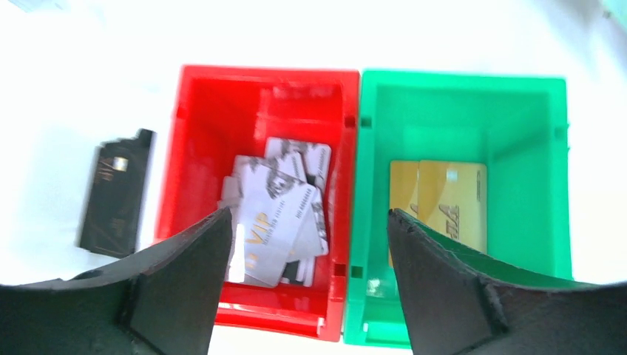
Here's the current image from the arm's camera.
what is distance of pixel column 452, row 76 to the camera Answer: Approximately 7.7 in.
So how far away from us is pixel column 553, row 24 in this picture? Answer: Approximately 10.7 in.
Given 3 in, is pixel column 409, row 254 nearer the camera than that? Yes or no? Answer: No.
